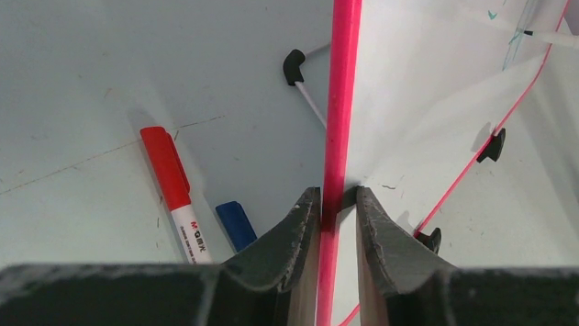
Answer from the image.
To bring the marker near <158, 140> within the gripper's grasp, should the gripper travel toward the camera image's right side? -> no
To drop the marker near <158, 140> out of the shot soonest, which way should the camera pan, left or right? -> right
